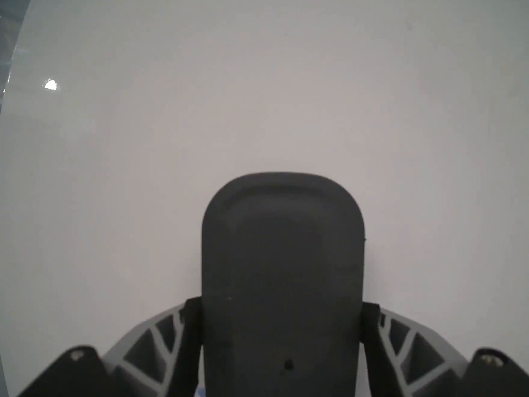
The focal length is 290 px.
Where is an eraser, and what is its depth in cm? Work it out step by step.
Location: (281, 264)
Endpoints: (203, 319), (359, 324)
Span in the image = sqrt((359 - 203)^2 + (324 - 319)^2) = 156 px
Real span: about 5.9 cm
Distance = focal length * real span / span in the image = 290 * 5.9 / 156 = 11.0 cm
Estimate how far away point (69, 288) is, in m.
0.152
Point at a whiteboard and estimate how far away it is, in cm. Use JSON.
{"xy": [278, 77], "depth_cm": 15.5}
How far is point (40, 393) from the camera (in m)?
0.053
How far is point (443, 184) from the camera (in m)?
0.154
